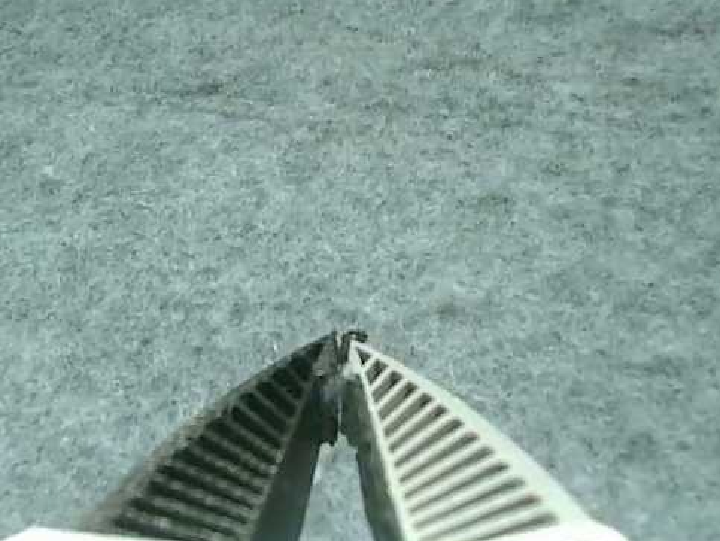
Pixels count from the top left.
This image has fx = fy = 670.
Query: Depth estimate for the point at 629,328, please. Report lengths in inches. Answer in a sentence.
Result: The depth of the point at 629,328 is 6.3 in.
Query: please estimate depth for the point at 207,286
Report lengths in inches. Answer in a sentence.
Result: The camera depth at the point at 207,286 is 7.4 in.
Query: what's the real distance the point at 686,81 to the point at 26,225
Report lengths in inches. Answer in a sentence.
Result: The point at 686,81 and the point at 26,225 are 7.7 in apart.
Query: How far away from the viewer does the point at 301,184 sit in inches? Answer in a sentence.
Result: Measured from the camera, the point at 301,184 is 7.6 in away.
Query: depth from camera for the point at 26,225
Report lengths in inches. Answer in a sentence.
Result: Looking through the camera, the point at 26,225 is about 8.1 in away.
Query: distance camera the point at 172,96
Report lengths in inches. Answer in a sentence.
Result: The depth of the point at 172,96 is 8.4 in.
